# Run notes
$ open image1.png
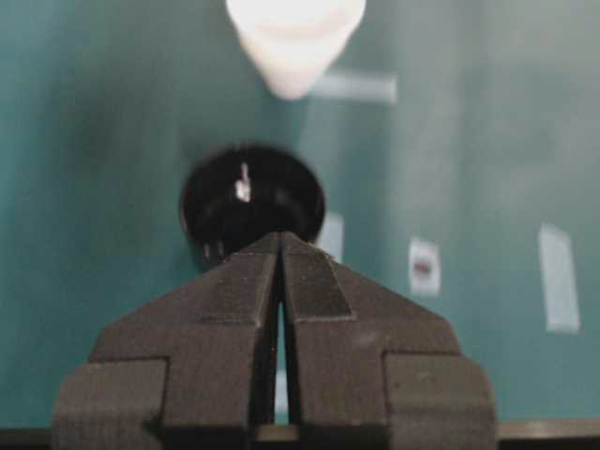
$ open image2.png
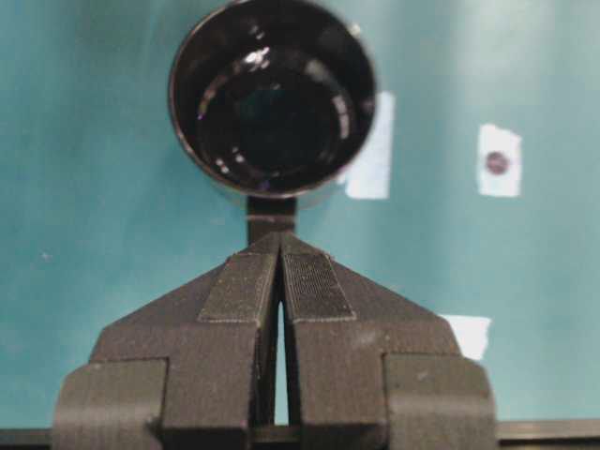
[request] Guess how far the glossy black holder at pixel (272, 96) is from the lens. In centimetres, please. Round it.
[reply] about 25 cm
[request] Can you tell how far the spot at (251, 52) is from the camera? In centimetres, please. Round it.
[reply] about 23 cm
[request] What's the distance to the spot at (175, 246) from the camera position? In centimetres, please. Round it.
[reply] about 26 cm
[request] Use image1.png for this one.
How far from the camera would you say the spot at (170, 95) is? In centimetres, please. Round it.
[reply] about 39 cm
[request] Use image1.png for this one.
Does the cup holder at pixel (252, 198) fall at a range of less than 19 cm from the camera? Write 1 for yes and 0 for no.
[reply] 0
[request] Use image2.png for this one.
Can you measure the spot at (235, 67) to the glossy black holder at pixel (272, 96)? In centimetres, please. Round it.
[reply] about 2 cm
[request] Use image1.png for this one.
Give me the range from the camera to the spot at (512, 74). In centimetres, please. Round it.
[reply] about 41 cm
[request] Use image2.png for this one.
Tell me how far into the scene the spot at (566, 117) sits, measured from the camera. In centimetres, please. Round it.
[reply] about 27 cm
